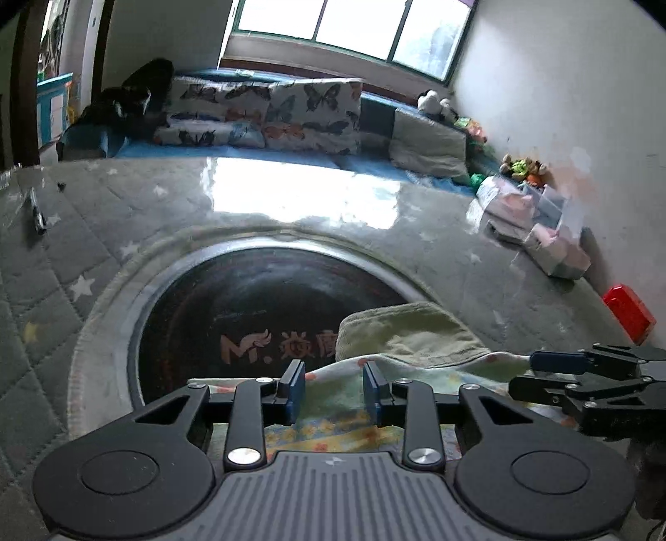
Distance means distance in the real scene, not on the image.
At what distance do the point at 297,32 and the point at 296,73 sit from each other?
63.7cm

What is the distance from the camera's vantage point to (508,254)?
43.8cm

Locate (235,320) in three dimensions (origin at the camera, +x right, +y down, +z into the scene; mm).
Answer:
(-72, 20, 215)

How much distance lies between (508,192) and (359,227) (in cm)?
40.3

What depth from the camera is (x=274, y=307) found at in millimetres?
234

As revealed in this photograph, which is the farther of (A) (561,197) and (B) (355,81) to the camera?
(B) (355,81)

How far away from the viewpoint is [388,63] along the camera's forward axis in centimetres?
220.6

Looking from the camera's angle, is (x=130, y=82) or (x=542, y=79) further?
(x=542, y=79)

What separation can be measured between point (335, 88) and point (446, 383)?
1845 millimetres

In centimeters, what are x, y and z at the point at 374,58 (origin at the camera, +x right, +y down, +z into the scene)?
(34.9, -209.3, 215.6)

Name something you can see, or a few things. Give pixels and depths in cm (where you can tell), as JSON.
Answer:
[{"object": "quilted grey table", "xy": [124, 217], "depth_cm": 26.4}, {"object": "round dark inset", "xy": [258, 308], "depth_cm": 22.9}, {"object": "pen", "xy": [36, 210]}, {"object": "red box", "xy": [628, 312]}]

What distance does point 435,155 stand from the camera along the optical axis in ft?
6.15

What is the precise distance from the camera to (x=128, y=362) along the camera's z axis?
16.3 centimetres

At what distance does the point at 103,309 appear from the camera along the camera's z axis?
181 millimetres

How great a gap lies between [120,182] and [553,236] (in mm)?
654

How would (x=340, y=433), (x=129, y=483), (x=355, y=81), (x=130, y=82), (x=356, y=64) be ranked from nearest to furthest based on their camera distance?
(x=129, y=483) < (x=340, y=433) < (x=130, y=82) < (x=355, y=81) < (x=356, y=64)

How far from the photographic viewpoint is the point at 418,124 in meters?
1.79

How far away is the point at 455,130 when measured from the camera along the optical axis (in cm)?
188.4
